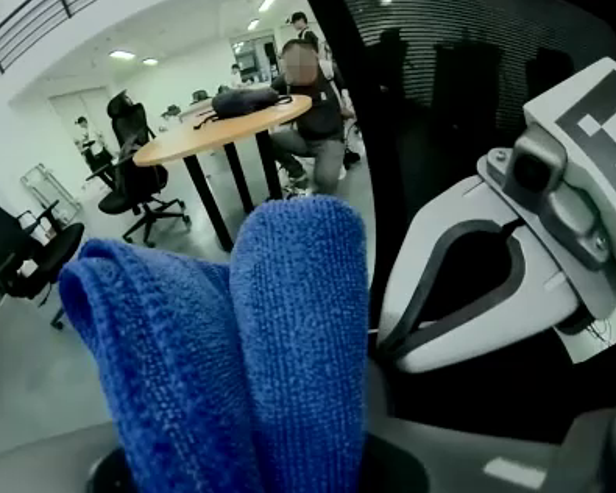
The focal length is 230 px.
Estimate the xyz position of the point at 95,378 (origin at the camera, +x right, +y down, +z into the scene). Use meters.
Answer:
(-1.129, 0.692, 0.813)

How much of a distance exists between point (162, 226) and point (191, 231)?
0.385 meters

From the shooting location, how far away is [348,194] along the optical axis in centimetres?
189.6

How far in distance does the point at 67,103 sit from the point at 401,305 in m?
6.753

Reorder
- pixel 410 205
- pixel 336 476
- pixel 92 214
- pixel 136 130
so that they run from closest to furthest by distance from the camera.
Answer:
pixel 336 476 < pixel 410 205 < pixel 136 130 < pixel 92 214

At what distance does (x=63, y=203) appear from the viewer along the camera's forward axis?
2640mm

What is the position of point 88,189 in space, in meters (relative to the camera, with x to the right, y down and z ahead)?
(-4.199, -1.343, 3.414)

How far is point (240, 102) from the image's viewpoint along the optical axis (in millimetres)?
1069

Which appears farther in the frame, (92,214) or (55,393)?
(92,214)

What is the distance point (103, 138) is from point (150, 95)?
1789 millimetres

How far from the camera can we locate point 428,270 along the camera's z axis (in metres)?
0.130

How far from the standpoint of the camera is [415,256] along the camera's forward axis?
0.458ft

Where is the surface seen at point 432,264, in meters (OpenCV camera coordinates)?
(0.070, 0.008, 0.131)

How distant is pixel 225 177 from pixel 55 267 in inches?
75.34

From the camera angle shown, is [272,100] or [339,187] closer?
[272,100]

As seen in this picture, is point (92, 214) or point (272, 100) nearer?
point (272, 100)

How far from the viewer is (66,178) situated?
2910 mm

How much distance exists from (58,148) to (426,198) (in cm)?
561.6

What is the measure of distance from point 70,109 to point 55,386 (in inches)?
231.22

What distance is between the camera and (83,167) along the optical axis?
138.04 inches

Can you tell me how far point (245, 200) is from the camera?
175.2cm

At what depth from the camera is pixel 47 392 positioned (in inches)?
27.36

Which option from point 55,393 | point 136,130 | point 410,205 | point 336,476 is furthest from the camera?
point 136,130
